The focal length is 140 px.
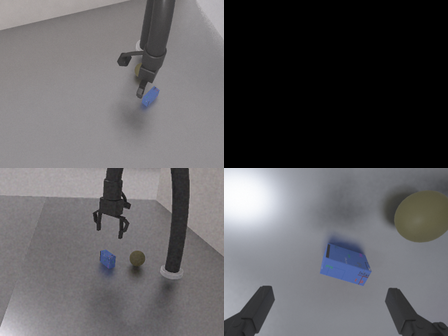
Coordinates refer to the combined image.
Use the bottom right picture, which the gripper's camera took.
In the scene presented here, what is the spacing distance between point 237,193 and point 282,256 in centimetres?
11.5

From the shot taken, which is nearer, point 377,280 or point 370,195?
point 370,195

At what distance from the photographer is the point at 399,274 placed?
264mm

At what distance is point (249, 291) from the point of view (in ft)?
0.94

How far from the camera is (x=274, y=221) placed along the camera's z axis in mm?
220

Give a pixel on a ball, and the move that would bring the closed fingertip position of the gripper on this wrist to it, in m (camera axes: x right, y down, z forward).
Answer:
(422, 216), offset (0.102, -0.078, 0.032)

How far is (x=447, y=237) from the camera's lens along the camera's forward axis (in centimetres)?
23.0

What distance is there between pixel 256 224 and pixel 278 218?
0.04 metres

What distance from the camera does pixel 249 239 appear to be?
23.4 centimetres

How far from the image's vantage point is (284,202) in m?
0.21

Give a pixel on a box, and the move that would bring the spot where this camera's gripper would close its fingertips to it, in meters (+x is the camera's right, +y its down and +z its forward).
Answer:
(345,265), offset (0.018, -0.019, 0.072)

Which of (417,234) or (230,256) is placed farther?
(230,256)

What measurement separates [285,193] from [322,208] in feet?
0.19

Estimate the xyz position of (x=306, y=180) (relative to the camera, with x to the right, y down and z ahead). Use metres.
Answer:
(-0.042, -0.101, 0.194)

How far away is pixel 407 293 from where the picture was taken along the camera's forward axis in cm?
28.5

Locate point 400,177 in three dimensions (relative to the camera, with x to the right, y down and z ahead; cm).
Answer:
(9.0, -10.5, 19.1)

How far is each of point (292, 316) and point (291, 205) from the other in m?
0.25

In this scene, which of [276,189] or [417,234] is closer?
[417,234]

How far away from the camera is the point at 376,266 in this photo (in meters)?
0.26
